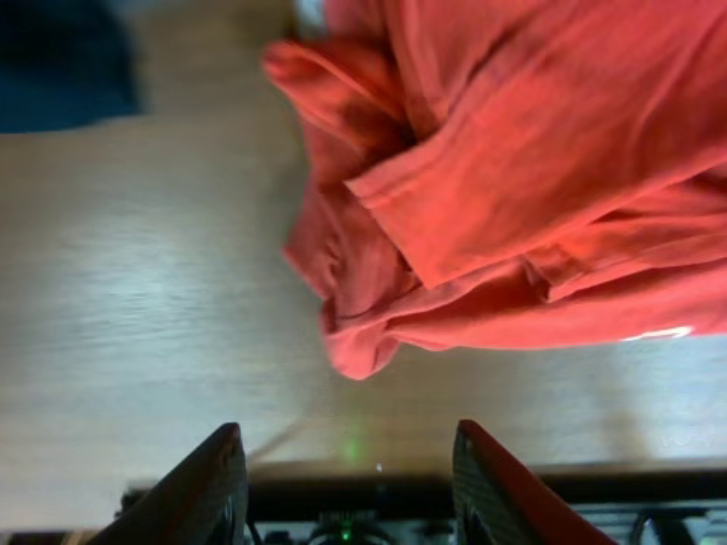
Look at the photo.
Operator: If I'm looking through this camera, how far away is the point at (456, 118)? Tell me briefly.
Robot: Roughly 7.8 inches.
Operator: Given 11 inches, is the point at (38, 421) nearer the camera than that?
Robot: No.
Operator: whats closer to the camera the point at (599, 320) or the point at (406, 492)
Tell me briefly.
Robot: Going with the point at (599, 320).
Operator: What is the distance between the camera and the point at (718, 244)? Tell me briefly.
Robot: I'd estimate 8.9 inches.
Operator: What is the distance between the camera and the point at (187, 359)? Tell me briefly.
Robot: 12.5 inches or so.
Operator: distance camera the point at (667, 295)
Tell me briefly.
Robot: 9.6 inches from the camera.
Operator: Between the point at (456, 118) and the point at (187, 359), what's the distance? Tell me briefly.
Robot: About 9.0 inches, straight-line.
